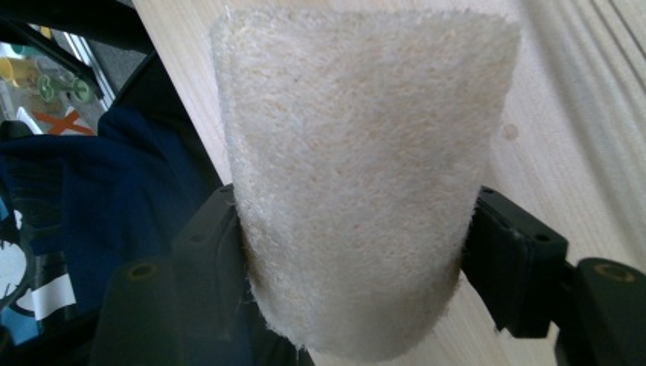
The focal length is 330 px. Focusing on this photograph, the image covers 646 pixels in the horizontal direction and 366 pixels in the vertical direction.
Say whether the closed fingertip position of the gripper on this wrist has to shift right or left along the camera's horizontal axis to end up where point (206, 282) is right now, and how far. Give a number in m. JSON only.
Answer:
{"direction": "left", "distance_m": 0.032}

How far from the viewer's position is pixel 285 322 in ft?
0.268

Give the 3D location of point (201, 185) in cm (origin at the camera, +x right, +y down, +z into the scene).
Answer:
(-10.3, 0.2, 28.3)

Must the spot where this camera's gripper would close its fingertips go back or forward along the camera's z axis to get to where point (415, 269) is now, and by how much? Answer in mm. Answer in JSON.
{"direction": "back", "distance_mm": 41}

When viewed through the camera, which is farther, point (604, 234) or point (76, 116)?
point (76, 116)

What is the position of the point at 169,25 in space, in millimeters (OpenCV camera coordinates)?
(-92, -95, 198)

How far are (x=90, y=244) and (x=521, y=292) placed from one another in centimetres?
32.2

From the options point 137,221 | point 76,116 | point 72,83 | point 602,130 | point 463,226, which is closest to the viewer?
point 463,226

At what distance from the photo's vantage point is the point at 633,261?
0.419 ft

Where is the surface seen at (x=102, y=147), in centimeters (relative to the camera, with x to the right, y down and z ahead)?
(-21.0, -3.4, 31.4)

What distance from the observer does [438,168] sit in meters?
0.061

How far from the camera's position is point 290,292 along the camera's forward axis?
76 millimetres

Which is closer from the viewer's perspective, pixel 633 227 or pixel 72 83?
pixel 633 227

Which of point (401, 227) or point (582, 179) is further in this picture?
point (582, 179)

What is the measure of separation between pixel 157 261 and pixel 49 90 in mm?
1516

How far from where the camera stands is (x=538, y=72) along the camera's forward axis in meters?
0.128

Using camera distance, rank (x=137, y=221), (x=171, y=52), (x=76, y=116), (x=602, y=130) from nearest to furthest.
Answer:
(x=602, y=130) → (x=171, y=52) → (x=137, y=221) → (x=76, y=116)

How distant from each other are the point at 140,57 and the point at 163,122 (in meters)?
0.990

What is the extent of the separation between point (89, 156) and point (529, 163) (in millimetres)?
369

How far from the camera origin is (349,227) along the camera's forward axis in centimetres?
6.4

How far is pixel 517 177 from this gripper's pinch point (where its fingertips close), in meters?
0.078

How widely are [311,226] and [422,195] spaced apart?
22mm

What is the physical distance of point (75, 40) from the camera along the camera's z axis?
1190 millimetres

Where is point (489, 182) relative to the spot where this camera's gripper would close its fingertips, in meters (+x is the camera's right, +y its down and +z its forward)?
(0.064, -0.007, 0.031)

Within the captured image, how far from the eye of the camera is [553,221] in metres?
0.136

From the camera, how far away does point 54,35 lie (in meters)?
1.228

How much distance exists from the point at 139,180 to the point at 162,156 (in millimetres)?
28
